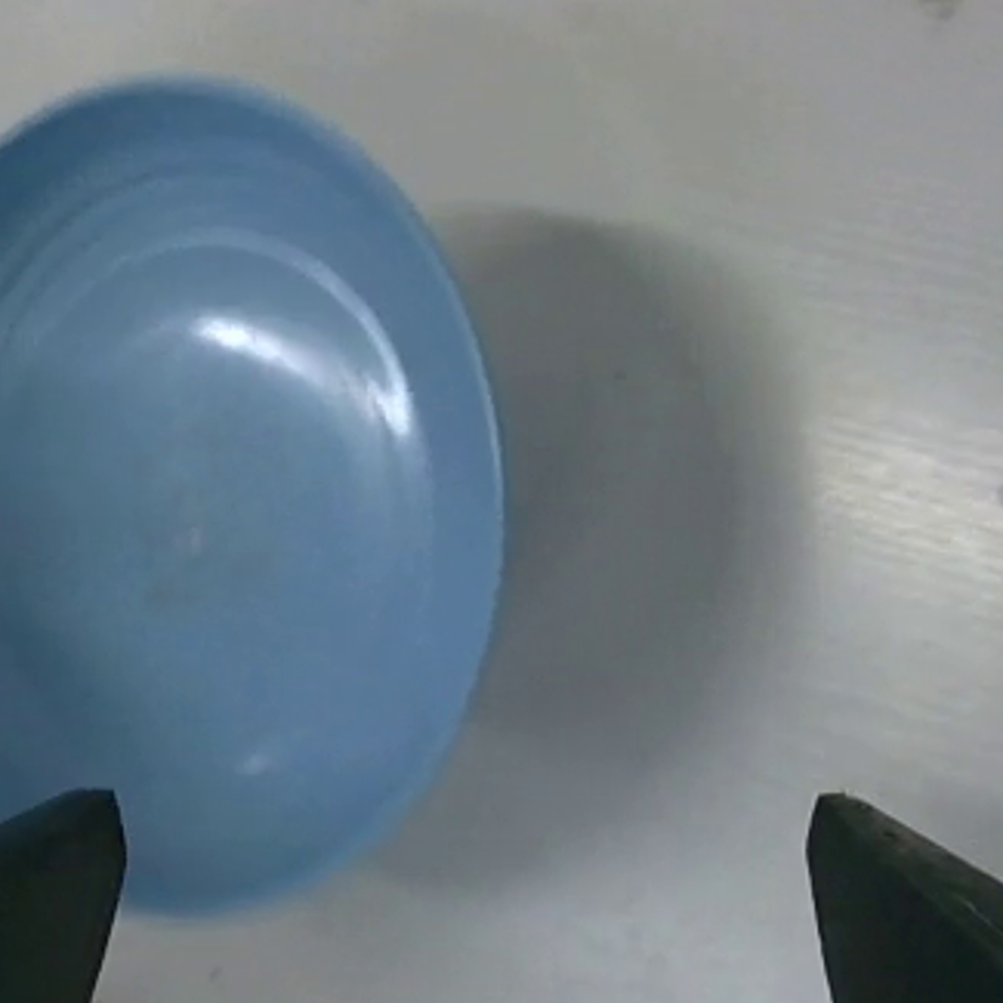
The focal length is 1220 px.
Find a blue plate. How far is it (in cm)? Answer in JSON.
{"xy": [174, 399], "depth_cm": 31.1}
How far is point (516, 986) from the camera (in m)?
0.357
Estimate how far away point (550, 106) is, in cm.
34.2
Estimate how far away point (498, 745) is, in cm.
35.9
